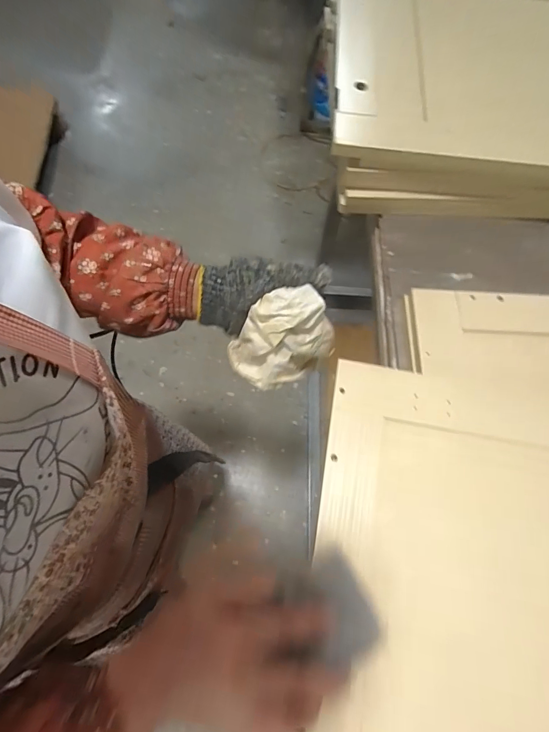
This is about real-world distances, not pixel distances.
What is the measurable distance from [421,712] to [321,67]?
195.6 centimetres

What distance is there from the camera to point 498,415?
1.194ft

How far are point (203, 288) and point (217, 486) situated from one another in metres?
0.92

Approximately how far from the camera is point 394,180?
1.472ft

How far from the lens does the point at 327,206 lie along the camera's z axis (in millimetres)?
1492

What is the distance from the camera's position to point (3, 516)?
0.20 m

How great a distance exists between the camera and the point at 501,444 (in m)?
0.35

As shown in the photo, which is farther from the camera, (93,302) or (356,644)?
(93,302)

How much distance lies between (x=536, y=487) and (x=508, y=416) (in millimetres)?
67

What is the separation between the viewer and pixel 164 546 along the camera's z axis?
1.498ft

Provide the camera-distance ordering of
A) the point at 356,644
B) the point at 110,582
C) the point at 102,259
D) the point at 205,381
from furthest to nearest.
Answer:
the point at 205,381 > the point at 102,259 > the point at 110,582 > the point at 356,644

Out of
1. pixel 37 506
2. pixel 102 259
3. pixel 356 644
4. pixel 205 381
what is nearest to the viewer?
pixel 37 506

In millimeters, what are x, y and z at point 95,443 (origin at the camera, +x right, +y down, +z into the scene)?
(-114, 49, 244)

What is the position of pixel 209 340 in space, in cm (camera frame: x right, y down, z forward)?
(-21.9, -9.1, 130.6)

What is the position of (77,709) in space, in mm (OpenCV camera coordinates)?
(-120, 209, 234)

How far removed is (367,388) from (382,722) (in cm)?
25.7

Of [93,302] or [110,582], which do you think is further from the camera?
[93,302]

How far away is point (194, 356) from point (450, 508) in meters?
1.08

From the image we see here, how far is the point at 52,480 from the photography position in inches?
8.56

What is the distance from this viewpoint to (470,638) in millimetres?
303

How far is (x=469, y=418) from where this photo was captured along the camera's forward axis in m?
0.36

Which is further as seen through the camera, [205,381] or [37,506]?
[205,381]

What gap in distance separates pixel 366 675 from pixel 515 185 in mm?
519
